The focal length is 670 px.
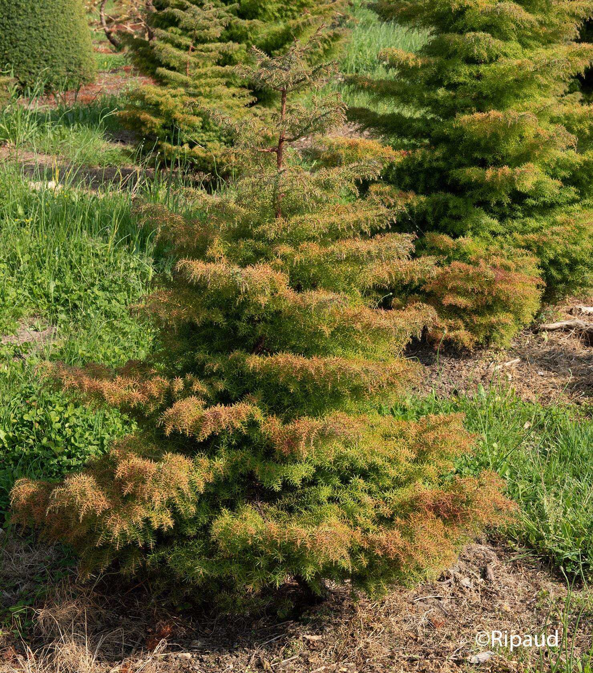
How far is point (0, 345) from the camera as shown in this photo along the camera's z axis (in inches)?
158

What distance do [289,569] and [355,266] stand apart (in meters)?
1.18

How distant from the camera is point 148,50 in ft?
23.3

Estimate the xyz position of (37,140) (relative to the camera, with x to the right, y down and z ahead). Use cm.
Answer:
(-271, -204, 704)

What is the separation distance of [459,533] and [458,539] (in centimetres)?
6

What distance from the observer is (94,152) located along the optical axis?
711 centimetres

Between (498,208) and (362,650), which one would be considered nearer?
(362,650)

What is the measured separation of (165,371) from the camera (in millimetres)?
2766

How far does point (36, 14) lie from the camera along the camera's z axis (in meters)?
9.34

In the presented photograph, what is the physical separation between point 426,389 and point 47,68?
6.70m

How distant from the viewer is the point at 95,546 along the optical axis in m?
2.50

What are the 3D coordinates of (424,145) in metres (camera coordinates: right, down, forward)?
(1.00, -1.49, 5.24)

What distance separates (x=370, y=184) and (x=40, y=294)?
259 centimetres

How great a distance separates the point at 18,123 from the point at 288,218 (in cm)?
469

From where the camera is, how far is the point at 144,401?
2574 mm

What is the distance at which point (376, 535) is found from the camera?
244 cm

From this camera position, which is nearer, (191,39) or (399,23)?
(399,23)

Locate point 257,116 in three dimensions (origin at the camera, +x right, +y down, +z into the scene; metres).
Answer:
(-0.40, -2.21, 6.78)

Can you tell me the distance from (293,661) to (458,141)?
3.80 m

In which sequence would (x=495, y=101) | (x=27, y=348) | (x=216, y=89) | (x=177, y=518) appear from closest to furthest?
(x=177, y=518)
(x=27, y=348)
(x=495, y=101)
(x=216, y=89)

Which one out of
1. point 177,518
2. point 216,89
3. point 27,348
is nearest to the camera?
point 177,518

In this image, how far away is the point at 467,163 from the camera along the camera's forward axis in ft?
16.4

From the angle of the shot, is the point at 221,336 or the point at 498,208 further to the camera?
the point at 498,208
